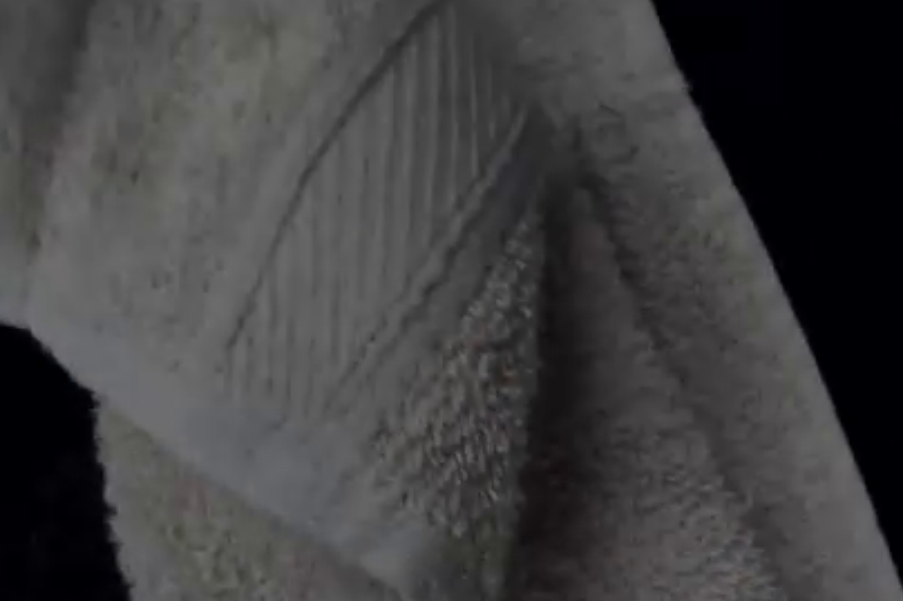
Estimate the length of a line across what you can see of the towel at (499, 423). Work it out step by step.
Physical size ≈ 10.1 cm
Edge pixels: (133, 591), (782, 295)
Apparent size = √((782 − 133)² + (591 − 295)²) = 713 px
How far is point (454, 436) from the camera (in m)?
0.132
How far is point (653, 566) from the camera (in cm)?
15.4
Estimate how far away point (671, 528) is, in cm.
15.5
